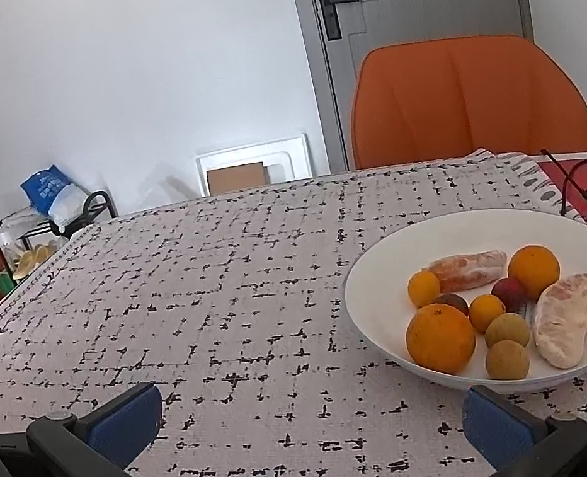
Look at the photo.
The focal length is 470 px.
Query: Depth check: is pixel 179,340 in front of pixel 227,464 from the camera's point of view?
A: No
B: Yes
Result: A
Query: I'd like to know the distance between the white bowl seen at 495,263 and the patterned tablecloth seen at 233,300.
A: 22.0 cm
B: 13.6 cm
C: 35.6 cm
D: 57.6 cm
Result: A
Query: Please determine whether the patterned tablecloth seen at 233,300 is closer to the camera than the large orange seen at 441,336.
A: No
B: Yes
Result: A
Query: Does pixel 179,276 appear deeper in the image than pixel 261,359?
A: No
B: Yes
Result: B
